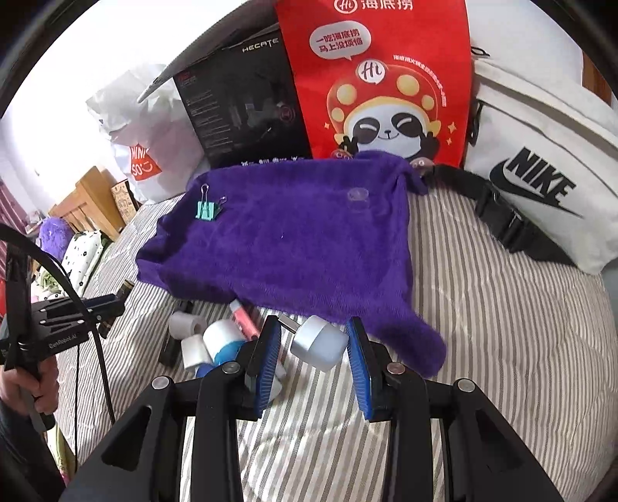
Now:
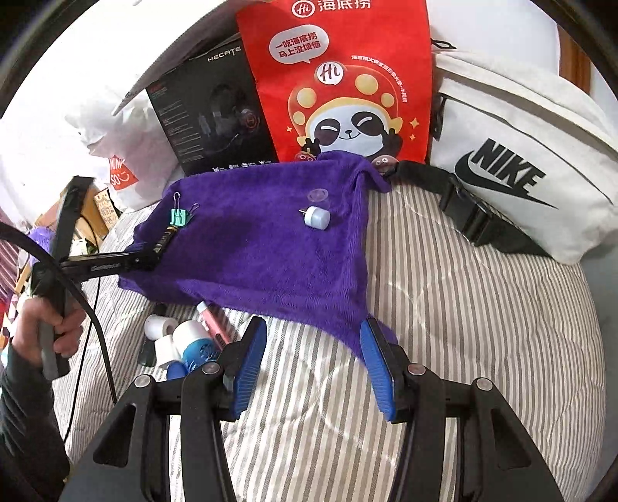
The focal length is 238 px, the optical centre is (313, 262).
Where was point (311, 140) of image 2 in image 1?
[349, 138]
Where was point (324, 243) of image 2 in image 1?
[366, 243]
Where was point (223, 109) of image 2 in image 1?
[257, 101]
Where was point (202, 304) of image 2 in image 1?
[235, 302]
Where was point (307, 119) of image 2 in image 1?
[346, 116]
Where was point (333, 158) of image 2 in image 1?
[373, 157]
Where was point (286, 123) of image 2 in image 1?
[324, 119]
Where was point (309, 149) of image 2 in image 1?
[347, 147]
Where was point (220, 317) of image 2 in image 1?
[255, 316]
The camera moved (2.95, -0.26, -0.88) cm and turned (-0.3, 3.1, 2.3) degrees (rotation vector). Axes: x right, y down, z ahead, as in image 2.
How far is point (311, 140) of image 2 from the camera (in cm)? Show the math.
Same point in image 1: (349, 138)
Lens distortion: too large to triangulate
Estimated depth ~ 30.2 cm
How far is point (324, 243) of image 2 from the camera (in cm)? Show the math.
Same point in image 1: (366, 243)
Lens distortion: small
Without the rotation = (366, 243) rotated by (0.3, -3.1, -2.3) degrees = (352, 240)
Disparity in x = 352 - 324 = 28 px
Pixels from centre = 352 - 313 = 39 px
Depth = (focal length * move right - pixels from centre * move ahead) / disparity = (238 * 2.95 - 39 * (-0.88)) / 28 = (702.1 - (-34.32)) / 28 = 736.42 / 28 = 26.3 cm
